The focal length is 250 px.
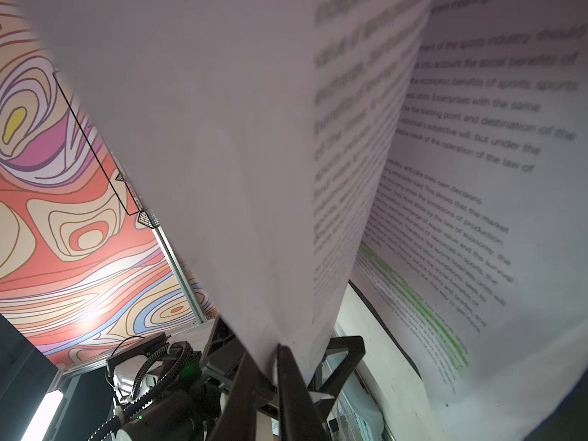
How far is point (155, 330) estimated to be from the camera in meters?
0.886

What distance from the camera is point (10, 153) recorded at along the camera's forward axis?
544 millimetres

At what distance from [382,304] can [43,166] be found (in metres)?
0.843

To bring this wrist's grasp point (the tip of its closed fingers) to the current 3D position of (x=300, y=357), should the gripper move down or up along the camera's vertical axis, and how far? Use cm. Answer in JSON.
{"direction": "down", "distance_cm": 1.9}

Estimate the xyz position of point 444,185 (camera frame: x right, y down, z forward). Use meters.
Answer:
(0.073, -0.017, 0.133)

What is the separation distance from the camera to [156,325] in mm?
876

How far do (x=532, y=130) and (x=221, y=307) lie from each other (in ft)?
0.374

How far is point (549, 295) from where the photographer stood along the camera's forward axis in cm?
10.4

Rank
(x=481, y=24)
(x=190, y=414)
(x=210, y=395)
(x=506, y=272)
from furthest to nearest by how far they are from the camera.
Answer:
(x=210, y=395) > (x=190, y=414) > (x=506, y=272) > (x=481, y=24)

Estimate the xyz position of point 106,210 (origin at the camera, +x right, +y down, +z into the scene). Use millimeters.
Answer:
(-555, -29, 668)

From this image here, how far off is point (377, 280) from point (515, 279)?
0.420 ft

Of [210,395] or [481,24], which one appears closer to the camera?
[481,24]

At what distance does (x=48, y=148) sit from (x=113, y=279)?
408 mm

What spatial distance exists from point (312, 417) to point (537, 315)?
10.4cm

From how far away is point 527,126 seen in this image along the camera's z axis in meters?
0.094

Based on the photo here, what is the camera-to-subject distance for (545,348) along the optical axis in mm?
113

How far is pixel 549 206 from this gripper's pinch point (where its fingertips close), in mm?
112

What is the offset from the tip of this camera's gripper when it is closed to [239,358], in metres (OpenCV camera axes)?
(-0.030, 0.049, 0.093)

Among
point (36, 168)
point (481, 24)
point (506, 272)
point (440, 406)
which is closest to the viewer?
point (481, 24)

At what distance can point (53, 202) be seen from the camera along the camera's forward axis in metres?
0.616

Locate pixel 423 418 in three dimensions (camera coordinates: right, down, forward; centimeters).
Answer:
(11.5, 16.8, 24.2)

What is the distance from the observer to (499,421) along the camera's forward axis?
15.0 cm

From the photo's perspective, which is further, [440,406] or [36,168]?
[36,168]

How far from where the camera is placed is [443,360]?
18.1 centimetres

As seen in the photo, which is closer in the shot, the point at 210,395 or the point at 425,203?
the point at 425,203

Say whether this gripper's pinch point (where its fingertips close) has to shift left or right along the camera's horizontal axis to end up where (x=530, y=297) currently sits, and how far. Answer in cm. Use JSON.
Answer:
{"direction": "right", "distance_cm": 10.6}
